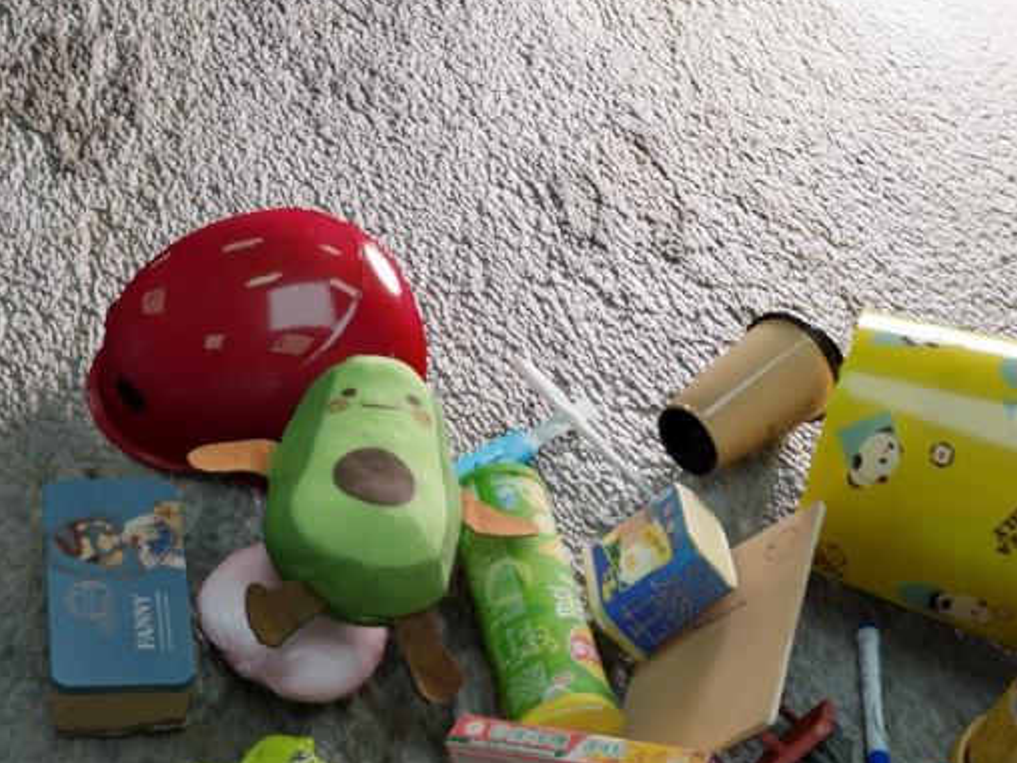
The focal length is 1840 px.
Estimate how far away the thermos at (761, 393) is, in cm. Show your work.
Opposite edges: (681, 469), (825, 333)
True span across the view: about 14.8 cm
Span in the image = sqrt((825 - 681)^2 + (469 - 333)^2) = 198 px
Depth = focal length * true span / span in the image = 1840 * 14.8 / 198 = 137.5 cm
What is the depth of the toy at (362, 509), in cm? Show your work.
Opposite edges: (243, 440), (447, 704)
True span across the view: about 20.8 cm
Span in the image = sqrt((447 - 243)^2 + (704 - 440)^2) = 334 px
Depth = focal length * true span / span in the image = 1840 * 20.8 / 334 = 114.6 cm
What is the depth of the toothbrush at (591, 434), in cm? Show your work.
Opposite edges: (515, 360), (659, 500)
True span across the view: about 14.8 cm
Span in the image = sqrt((659 - 515)^2 + (500 - 360)^2) = 201 px
Depth = focal length * true span / span in the image = 1840 * 14.8 / 201 = 135.5 cm
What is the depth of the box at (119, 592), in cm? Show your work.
Opposite edges: (116, 479), (124, 734)
True span across the view: about 15.7 cm
Span in the image = sqrt((124 - 116)^2 + (734 - 479)^2) = 255 px
Depth = focal length * true span / span in the image = 1840 * 15.7 / 255 = 113.3 cm
